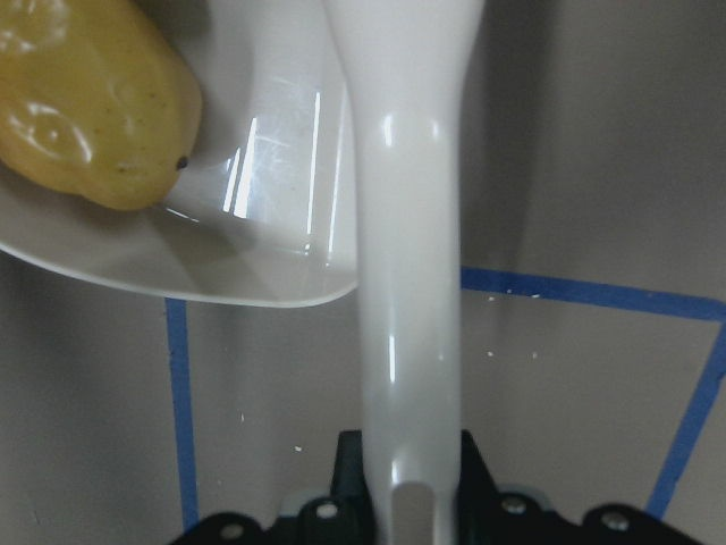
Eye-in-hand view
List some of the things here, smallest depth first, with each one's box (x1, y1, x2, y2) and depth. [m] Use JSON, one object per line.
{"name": "yellow potato", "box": [0, 0, 201, 210], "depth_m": 0.159}
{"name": "white bowl", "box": [0, 0, 356, 307], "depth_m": 0.220}

